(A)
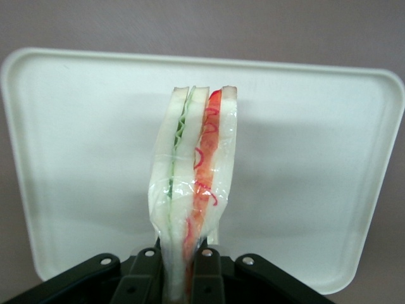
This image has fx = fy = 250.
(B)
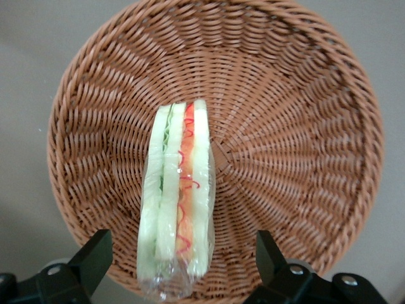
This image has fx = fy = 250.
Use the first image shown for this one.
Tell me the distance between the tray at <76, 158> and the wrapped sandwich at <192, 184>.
17.8 centimeters.

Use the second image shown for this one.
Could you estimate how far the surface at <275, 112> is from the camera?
24.3 centimeters.

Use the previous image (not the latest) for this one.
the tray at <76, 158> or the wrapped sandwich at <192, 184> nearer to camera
The wrapped sandwich.

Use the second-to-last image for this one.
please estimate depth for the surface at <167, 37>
22.5 centimeters.

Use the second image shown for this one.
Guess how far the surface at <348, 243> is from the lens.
22.0 centimeters.

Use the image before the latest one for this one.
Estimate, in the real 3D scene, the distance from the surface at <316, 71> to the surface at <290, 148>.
8.0 centimeters.

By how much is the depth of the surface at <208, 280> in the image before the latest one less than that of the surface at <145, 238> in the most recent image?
7.0 centimeters.

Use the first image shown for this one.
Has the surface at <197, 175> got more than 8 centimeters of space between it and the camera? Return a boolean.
True

